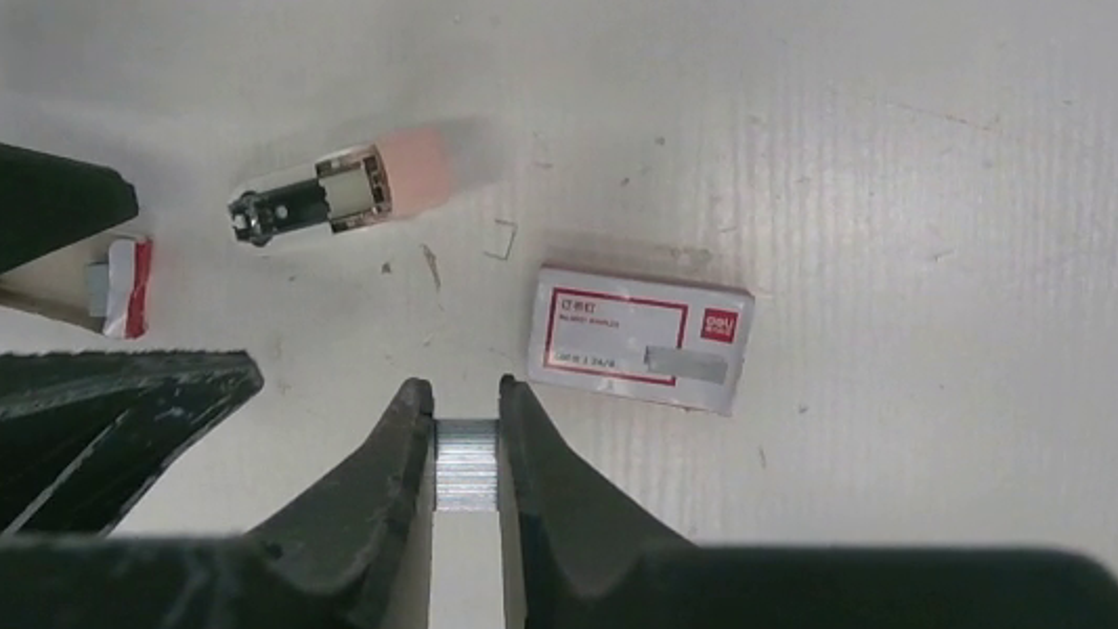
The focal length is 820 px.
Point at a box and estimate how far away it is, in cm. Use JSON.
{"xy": [638, 338], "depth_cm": 25.9}
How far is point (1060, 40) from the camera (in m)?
0.23
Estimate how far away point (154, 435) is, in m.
0.19
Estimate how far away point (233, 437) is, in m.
0.31
